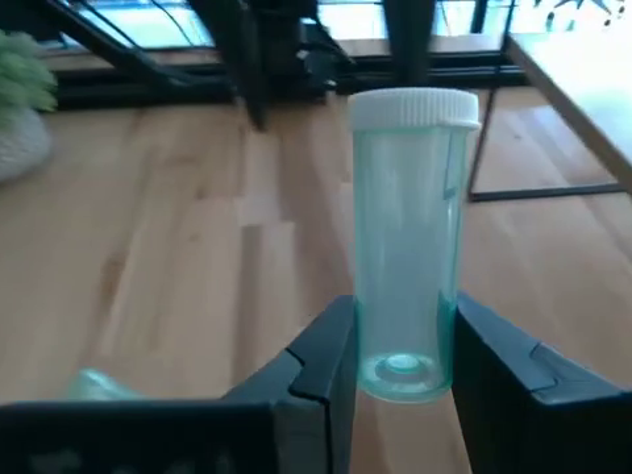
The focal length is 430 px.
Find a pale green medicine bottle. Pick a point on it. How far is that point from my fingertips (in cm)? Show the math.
Where the fingertips would meet: pixel (403, 310), depth ≈ 10.9 cm
Pale green medicine bottle: pixel (415, 123), depth ≈ 8.3 cm
Forward = object depth - fingertip depth = 8.3 - 10.9 = -2.6 cm
Right of the fingertips ≈ 0.0 cm
Down from the fingertips ≈ -4.1 cm
Straight-line distance = √(forward² + right² + down²) = √((-2.6)² + 0.0² + (-4.1)²) = 4.9 cm
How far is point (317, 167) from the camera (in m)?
0.426
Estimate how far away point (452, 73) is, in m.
0.547
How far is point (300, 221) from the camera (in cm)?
37.1
